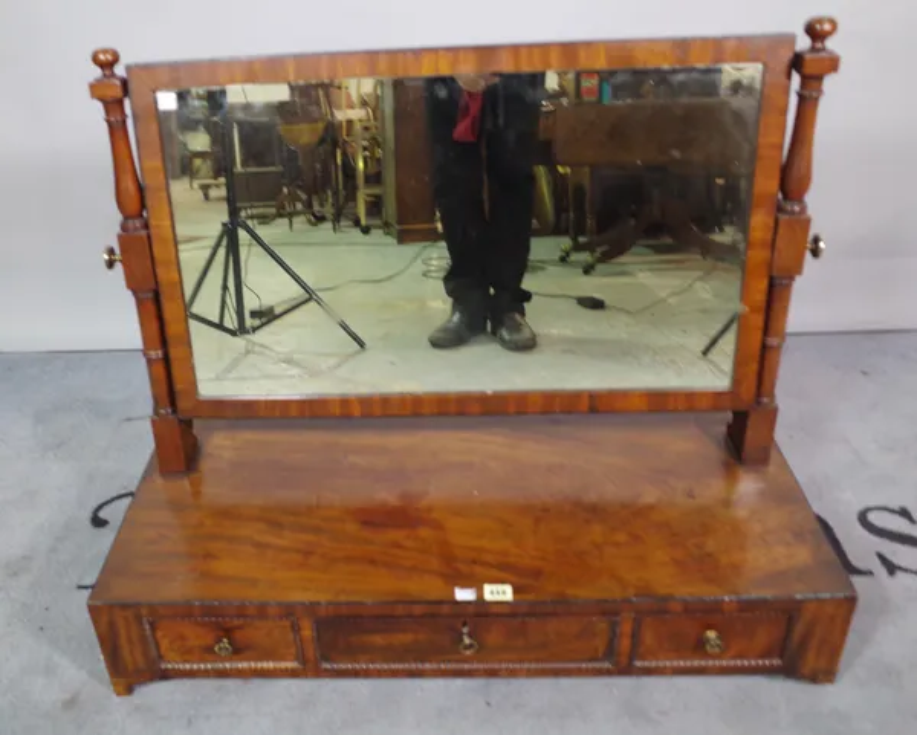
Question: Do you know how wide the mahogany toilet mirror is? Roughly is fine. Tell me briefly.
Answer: Just about 56 cm.

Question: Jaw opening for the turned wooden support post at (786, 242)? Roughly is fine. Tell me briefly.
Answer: I'd put it at 4 cm.

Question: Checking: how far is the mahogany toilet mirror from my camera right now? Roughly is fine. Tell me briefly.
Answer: Roughly 121 cm.

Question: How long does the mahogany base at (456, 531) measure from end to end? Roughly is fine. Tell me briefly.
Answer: Maybe 62 cm.

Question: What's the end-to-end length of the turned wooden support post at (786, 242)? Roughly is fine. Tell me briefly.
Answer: Around 39 cm, longest side.

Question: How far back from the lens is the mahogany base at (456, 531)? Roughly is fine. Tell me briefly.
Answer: The camera is 115 cm from the mahogany base at (456, 531).

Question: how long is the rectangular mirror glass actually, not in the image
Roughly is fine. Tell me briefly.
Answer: Around 51 cm, longest side.

